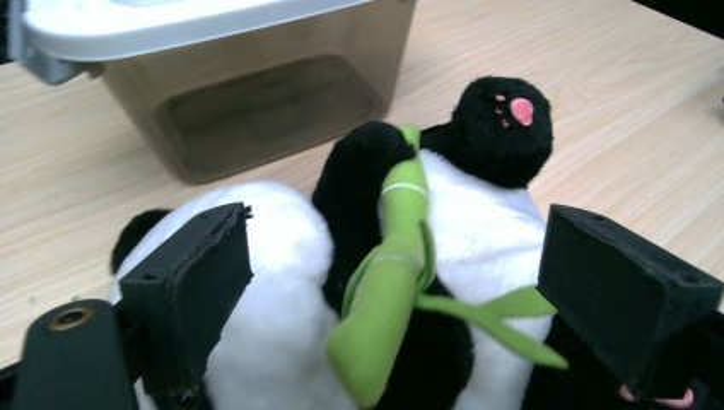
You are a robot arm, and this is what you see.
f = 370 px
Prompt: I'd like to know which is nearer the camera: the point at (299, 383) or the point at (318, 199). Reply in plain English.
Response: Looks like the point at (299, 383).

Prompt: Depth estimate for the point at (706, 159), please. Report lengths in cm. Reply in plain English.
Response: It's roughly 31.8 centimetres from the lens.

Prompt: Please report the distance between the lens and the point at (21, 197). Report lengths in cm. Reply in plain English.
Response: The camera is 27.3 centimetres from the point at (21, 197).

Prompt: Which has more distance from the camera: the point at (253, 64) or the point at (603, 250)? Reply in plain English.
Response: the point at (253, 64)

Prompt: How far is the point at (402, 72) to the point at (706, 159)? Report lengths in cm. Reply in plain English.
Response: It's about 28.1 centimetres.

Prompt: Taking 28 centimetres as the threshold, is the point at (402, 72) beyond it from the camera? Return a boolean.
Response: True

